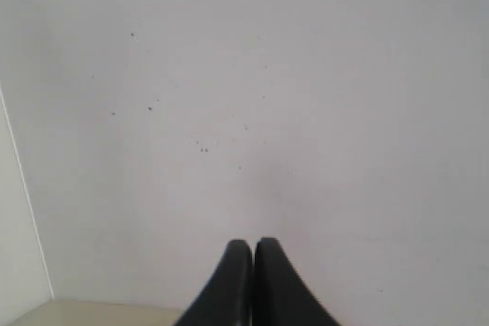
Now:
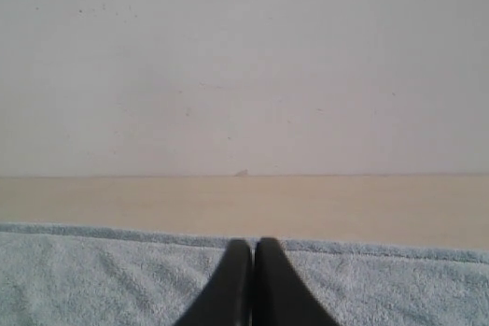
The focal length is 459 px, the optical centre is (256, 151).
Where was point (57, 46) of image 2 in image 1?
[223, 199]
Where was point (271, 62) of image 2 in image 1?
[428, 220]
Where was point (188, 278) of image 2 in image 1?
out of view
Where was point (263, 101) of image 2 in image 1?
[420, 257]
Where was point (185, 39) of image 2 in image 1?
[339, 196]
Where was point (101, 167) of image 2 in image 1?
hidden
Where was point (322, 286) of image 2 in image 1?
out of view
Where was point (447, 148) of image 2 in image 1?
out of view
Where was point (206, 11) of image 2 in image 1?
[360, 172]
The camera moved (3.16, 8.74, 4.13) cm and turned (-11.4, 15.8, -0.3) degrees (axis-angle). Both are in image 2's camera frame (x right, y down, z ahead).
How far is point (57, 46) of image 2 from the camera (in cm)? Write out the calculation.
In image 1: (223, 199)
Lens distortion: small
Corrected for the turn = (223, 199) rotated by (11.4, -15.8, 0.3) degrees = (89, 106)
Shift in y = 106 − 46 = 60 px
Pixels from centre = 106 − 151 = -45 px
Depth = (focal length × move down − pixels from centre × move ahead) ÷ shift = (459 × 8.74 − (-45) × 4.13) ÷ 60 = (4011.66 − (-185.85)) ÷ 60 = 4197.51 ÷ 60 = 70.0 cm
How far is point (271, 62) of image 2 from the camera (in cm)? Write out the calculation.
In image 1: (428, 220)
Lens distortion: small
Corrected for the turn = (428, 220) rotated by (11.4, -15.8, 0.3) degrees = (293, 127)
Shift in y = 127 − 62 = 65 px
Pixels from centre = 127 − 151 = -24 px
Depth = (focal length × move down − pixels from centre × move ahead) ÷ shift = (459 × 8.74 − (-24) × 4.13) ÷ 65 = (4011.66 − (-99.12)) ÷ 65 = 4110.78 ÷ 65 = 63.2 cm
